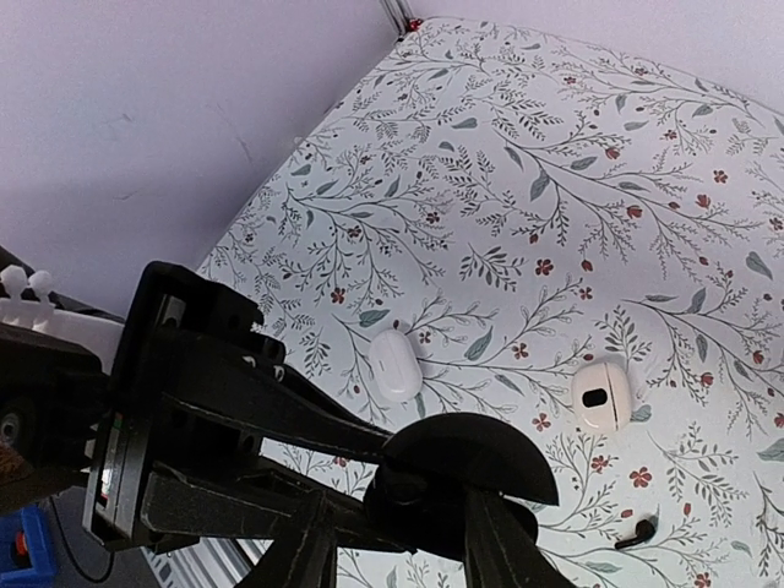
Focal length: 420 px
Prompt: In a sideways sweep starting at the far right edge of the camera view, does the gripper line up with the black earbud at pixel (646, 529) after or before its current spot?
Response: before

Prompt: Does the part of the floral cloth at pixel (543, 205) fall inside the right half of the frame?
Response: yes

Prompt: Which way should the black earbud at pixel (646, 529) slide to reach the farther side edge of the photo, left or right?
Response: left

